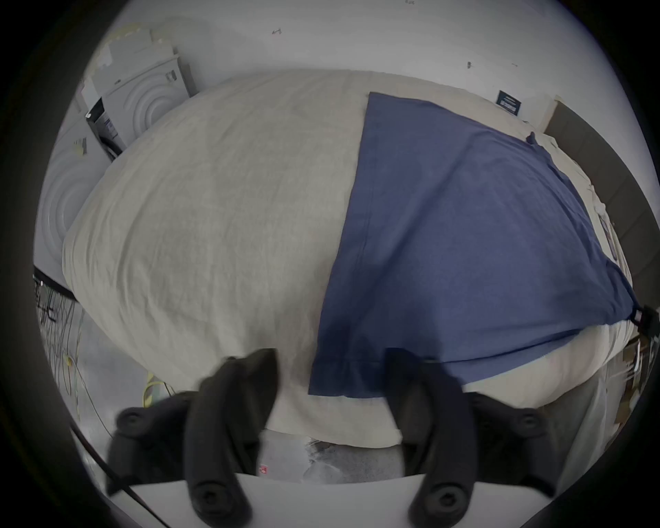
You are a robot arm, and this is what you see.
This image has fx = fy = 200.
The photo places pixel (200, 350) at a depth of 0.12 m.
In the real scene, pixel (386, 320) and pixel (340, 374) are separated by 0.05 m, point to point.
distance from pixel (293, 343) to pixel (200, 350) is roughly 0.08 m
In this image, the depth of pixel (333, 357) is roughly 0.12 m.
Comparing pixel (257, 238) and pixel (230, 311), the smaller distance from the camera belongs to pixel (230, 311).
